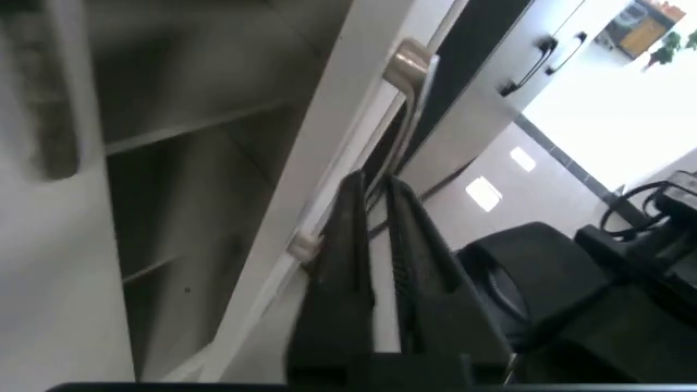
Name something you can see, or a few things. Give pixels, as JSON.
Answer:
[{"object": "door handle", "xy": [408, 71]}, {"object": "shelf", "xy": [186, 124]}]

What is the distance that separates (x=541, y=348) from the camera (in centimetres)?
25.8

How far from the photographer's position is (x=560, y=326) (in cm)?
25.5

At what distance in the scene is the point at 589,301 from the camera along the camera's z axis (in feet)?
0.865

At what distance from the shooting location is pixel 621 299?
0.856ft

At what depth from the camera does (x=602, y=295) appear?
27.0 cm
